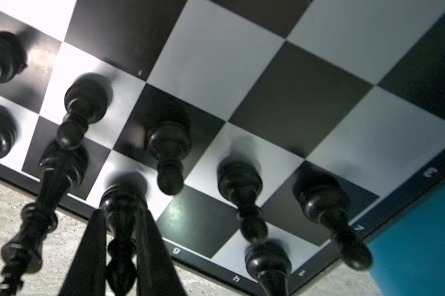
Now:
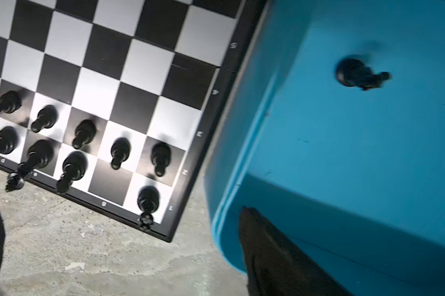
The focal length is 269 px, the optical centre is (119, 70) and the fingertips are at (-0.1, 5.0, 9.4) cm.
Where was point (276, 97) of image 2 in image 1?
out of view
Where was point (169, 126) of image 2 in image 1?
[361, 148]
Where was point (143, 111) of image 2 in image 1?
[318, 112]
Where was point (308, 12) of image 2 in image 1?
out of view
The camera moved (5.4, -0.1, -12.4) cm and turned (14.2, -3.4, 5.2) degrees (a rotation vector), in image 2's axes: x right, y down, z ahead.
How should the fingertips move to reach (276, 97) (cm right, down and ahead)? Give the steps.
Match in image 1: out of view, so can't triangulate
Estimated depth ≈ 14.6 cm
Right of the camera ≈ 8.5 cm
Down from the camera ≈ 1.3 cm
From the fingertips = (right, down, depth) - fingertips = (8.5, 1.3, 14.6) - (-0.1, 5.0, 9.4) = (8.6, -3.7, 5.2) cm
Would closing now pinch that exact spot? no
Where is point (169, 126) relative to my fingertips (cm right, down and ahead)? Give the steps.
Match in image 1: (361, 148)
Lens distortion: small
Without the rotation = (361, 148) rotated by (-14.2, 3.4, -5.2) degrees = (430, 207)
Shift in x = 430 - 169 = 261 px
Pixels from centre = 430 - 119 = 311 px
Depth = (focal length * move right - pixels from centre * move ahead) / shift = (269 * 5.4 - 311 * (-12.4)) / 261 = (1452.6 - (-3856.4)) / 261 = 5309 / 261 = 20.3 cm
Right of the camera ≈ 3.7 cm
Down from the camera ≈ 4.0 cm
From the fingertips = (right, down, depth) - fingertips = (3.7, 4.0, 20.3) - (-0.1, 5.0, 9.4) = (3.8, -1.0, 10.9) cm
Would closing now pinch that exact spot? no
